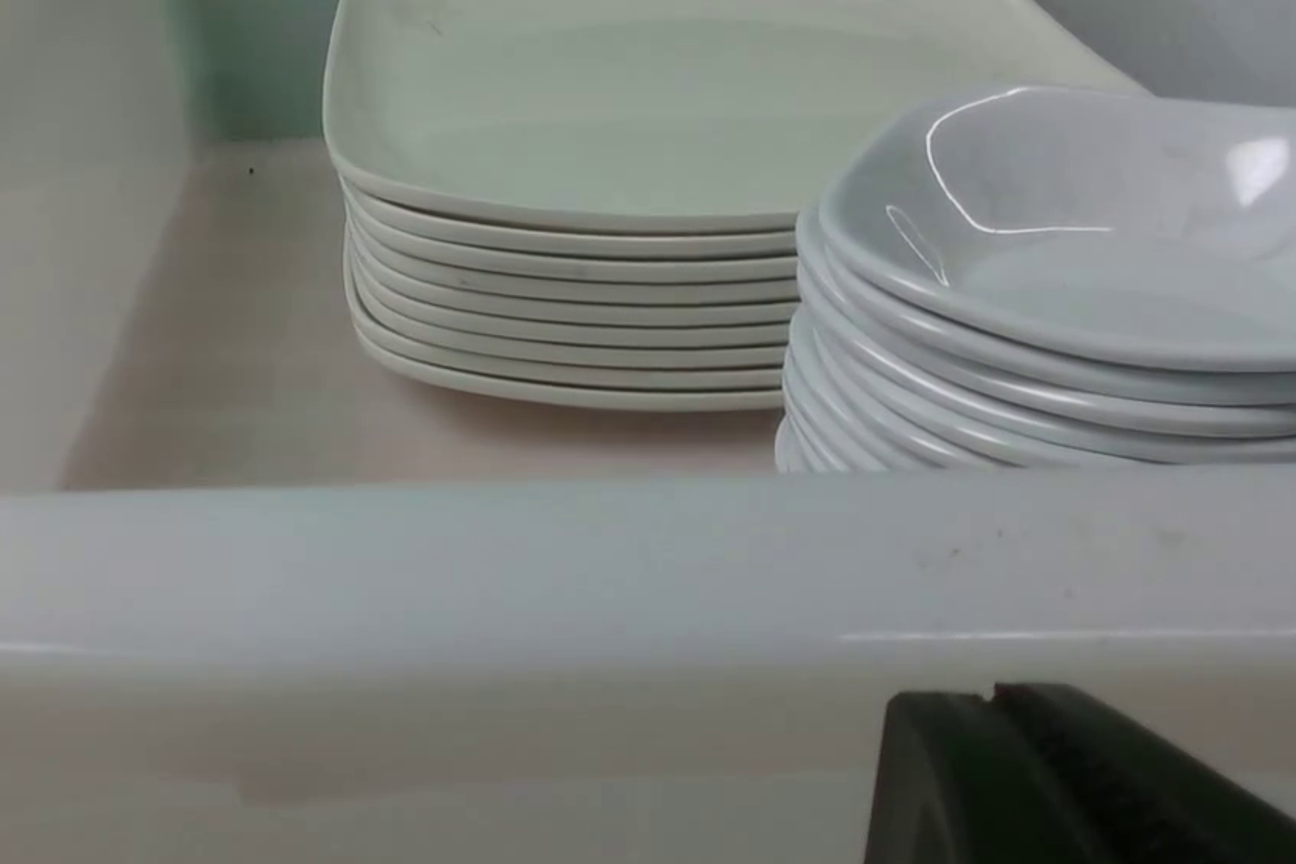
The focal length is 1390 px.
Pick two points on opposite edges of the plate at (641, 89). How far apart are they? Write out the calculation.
True span ≈ 25.1 cm
Edge pixels: (324, 105), (1097, 55)
Span in the image = √((1097 − 324)² + (105 − 55)²) = 775 px
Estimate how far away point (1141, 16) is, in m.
0.461
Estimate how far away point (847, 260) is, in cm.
26.2
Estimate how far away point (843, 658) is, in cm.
11.6
